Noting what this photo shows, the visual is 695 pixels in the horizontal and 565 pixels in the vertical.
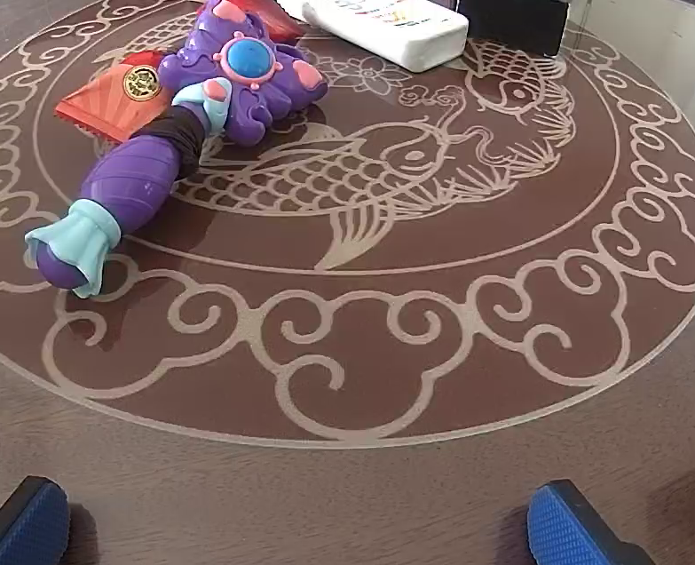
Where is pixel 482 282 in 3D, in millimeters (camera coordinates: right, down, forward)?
(39, 0, 155)

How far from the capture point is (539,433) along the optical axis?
4.95 inches

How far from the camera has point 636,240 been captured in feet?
0.571

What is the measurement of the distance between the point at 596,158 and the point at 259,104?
0.133 m

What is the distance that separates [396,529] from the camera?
0.356 ft

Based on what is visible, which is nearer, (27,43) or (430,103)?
(430,103)

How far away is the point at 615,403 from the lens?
0.132m

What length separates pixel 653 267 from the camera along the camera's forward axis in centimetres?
16.6

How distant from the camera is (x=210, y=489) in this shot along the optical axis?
0.363 ft

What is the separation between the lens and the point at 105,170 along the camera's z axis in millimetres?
139

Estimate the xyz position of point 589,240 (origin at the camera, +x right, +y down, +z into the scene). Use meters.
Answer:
(0.082, -0.015, 0.171)

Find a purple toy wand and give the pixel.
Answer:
(177, 131)

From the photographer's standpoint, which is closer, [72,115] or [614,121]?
[72,115]

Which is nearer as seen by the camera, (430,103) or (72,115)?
(72,115)

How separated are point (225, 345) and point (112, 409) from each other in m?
0.033

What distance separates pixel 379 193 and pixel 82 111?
10.7 centimetres

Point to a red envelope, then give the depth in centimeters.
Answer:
(110, 99), 17.0 centimeters

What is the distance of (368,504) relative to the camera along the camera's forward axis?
0.368 feet

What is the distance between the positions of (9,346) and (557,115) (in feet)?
0.738

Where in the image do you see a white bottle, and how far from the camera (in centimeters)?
[367,19], 22.7 centimeters

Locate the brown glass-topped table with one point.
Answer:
(310,513)
